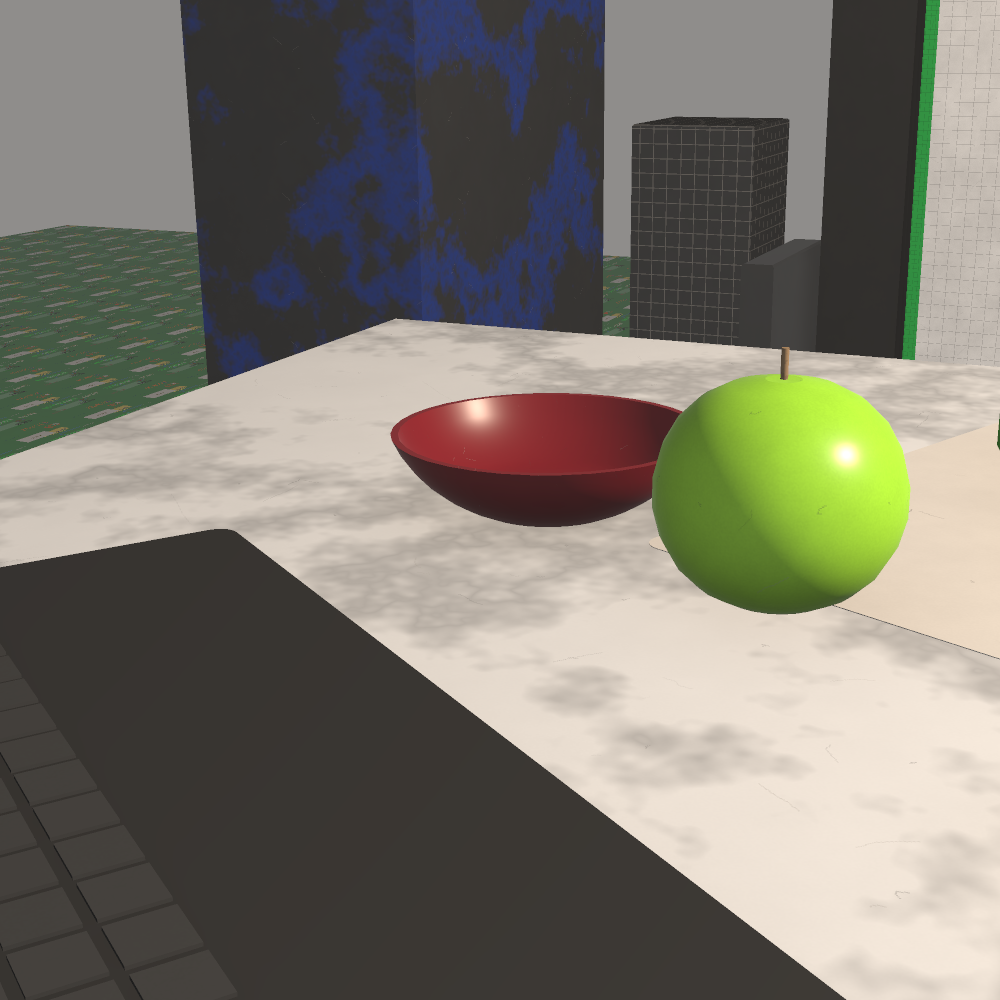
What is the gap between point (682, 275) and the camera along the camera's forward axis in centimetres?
356.0

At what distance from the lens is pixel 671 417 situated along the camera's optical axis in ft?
2.07

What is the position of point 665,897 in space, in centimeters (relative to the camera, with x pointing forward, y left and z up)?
(31.7, -3.5, -8.3)

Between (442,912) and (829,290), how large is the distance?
8.988 feet

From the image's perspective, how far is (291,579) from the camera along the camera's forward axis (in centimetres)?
50.1

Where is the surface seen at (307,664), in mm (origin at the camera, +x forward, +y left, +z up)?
(435, 55, -47)

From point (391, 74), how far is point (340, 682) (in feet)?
4.83

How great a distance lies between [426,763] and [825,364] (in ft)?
1.76

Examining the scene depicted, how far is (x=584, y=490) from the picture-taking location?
0.55 meters

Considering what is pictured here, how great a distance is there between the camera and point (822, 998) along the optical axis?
284 millimetres

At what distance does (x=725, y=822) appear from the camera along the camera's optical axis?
0.37 metres

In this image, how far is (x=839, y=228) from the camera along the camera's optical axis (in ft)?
9.47

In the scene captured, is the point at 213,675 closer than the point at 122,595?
Yes

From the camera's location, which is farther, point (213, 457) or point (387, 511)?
point (213, 457)

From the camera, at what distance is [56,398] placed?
3.45 meters

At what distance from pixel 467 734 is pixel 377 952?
97 millimetres

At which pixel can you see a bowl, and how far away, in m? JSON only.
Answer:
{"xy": [538, 448], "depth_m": 0.653}

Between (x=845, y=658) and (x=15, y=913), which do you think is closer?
(x=15, y=913)
